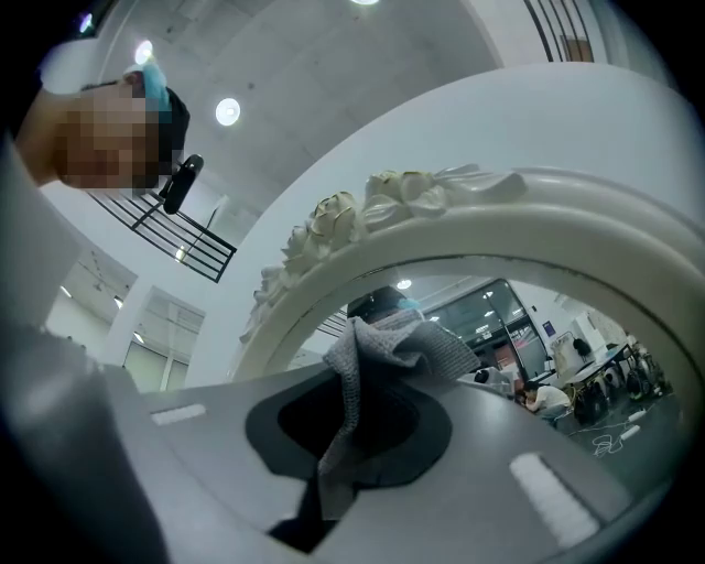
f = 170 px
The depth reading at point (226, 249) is 2485 mm.
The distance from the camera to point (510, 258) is 78 mm.
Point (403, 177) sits 102 mm from the camera.
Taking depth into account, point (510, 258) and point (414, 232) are 62 mm apart.
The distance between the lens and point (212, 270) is 2129 mm.
